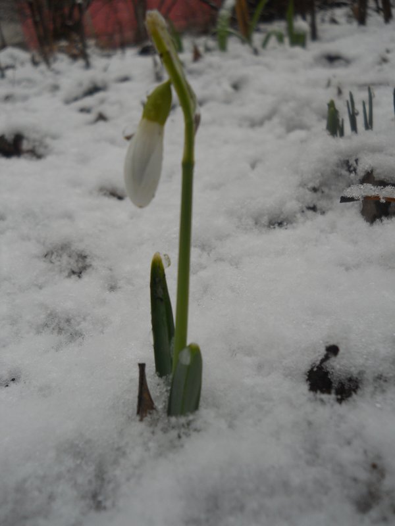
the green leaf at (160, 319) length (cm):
4
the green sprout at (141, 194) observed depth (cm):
12
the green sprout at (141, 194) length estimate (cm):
10
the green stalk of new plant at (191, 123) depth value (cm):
12
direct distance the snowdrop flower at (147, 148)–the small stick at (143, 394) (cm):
7
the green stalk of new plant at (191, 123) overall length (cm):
10
